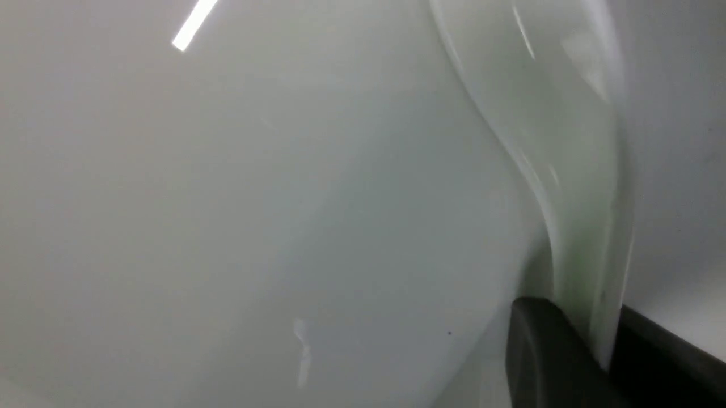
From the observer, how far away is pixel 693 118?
0.384 ft

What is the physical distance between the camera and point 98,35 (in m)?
0.094

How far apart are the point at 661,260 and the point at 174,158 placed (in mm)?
113

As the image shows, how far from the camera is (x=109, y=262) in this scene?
10.3 centimetres

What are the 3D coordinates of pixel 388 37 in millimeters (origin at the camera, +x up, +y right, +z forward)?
(35, 5, 105)

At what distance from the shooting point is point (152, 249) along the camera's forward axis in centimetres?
10.4

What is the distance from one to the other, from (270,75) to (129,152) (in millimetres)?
31

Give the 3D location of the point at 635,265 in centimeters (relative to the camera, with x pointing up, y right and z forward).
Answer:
(-1.3, 6.5, 12.4)

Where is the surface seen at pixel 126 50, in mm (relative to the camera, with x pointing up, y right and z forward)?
(30, -44, 96)

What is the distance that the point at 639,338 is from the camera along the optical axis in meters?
0.098

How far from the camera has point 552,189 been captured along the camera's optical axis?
11.9cm

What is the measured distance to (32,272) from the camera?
3.98 inches

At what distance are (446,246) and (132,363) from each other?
0.072 m

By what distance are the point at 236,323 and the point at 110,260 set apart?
2.8cm

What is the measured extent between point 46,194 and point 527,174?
100mm

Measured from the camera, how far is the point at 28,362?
0.344 feet

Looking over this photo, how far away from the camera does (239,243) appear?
0.348 ft

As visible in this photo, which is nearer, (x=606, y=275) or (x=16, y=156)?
(x=16, y=156)

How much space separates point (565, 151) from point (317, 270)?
2.50 inches

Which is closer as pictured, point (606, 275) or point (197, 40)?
point (197, 40)
